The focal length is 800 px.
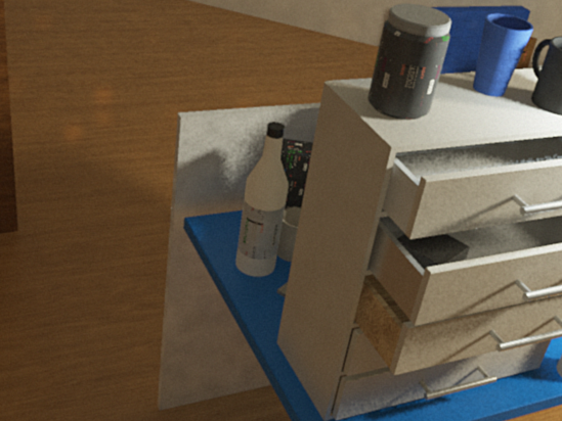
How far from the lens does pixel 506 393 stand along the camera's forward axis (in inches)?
52.40

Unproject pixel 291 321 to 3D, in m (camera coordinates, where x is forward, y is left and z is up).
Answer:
(1.294, -0.017, -0.181)

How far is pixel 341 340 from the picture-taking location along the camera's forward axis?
1141 mm

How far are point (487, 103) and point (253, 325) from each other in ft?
1.832

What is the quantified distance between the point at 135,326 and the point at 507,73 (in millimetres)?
1433

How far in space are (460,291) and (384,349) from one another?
144mm

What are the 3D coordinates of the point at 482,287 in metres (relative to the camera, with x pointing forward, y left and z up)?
(0.998, -0.254, -0.097)

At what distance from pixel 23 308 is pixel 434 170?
1.495m

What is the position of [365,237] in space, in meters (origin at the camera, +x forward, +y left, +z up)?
(1.043, -0.111, -0.036)

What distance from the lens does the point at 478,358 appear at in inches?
50.56

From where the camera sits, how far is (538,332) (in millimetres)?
1131

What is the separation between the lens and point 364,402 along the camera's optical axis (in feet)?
4.006

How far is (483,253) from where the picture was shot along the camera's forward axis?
1.137 m

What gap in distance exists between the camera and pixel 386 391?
1230mm

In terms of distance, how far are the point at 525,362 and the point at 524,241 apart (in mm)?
281

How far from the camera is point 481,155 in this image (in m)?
1.182

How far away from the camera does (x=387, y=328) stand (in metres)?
1.048

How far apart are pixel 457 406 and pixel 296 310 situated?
309 mm
